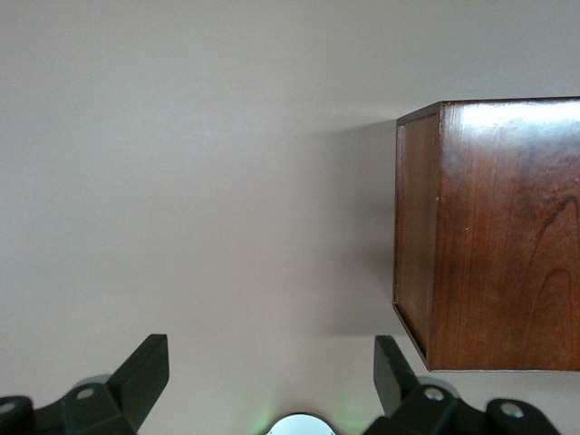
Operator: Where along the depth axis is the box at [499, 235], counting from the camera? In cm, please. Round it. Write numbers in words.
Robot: forty-two centimetres
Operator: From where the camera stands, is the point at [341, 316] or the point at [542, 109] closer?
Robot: the point at [542, 109]
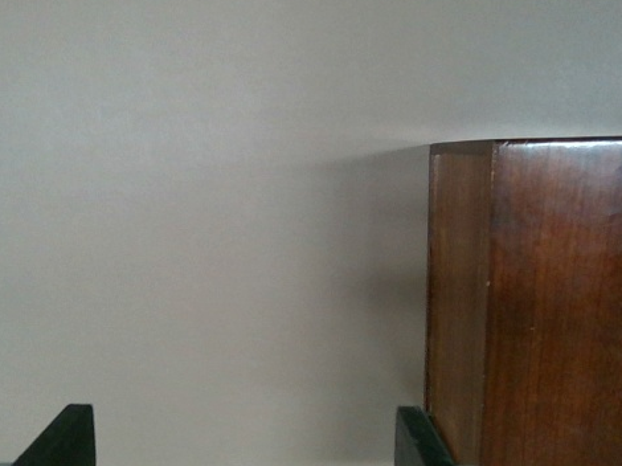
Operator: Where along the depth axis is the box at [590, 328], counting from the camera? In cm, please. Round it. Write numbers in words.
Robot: forty-two centimetres
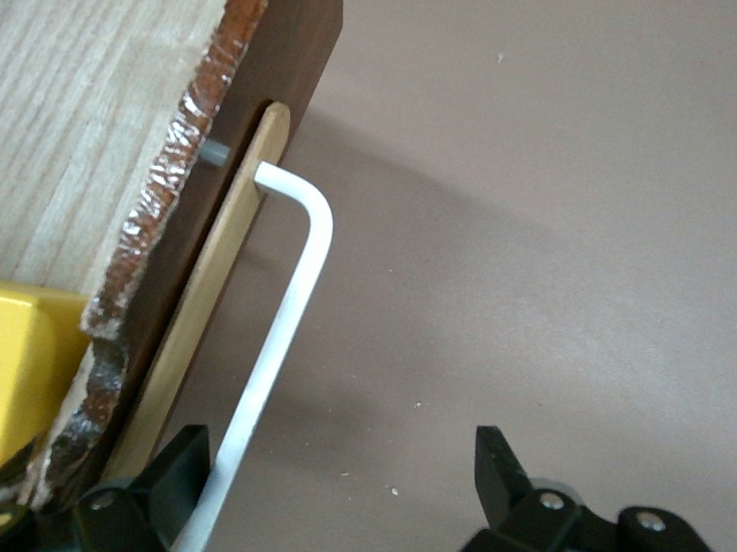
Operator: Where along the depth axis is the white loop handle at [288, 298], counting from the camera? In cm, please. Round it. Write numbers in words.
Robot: thirteen centimetres
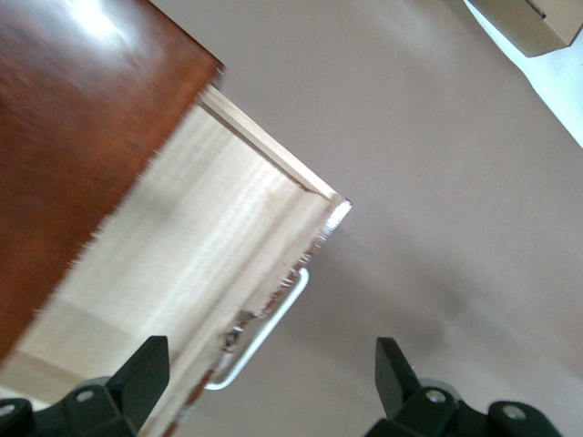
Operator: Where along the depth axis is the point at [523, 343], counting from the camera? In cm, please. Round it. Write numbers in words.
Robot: sixty-five centimetres
